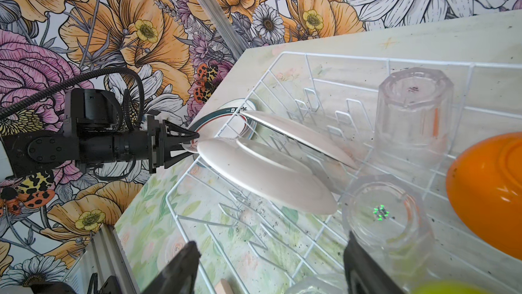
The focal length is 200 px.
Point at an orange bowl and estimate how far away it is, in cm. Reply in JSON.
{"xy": [507, 176], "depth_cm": 16.9}
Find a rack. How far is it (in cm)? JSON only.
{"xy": [257, 240], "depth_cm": 34.0}
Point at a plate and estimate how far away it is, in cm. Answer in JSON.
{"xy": [271, 174], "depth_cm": 20.9}
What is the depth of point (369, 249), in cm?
16.4
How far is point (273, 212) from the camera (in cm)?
35.4
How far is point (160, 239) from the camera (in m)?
0.456
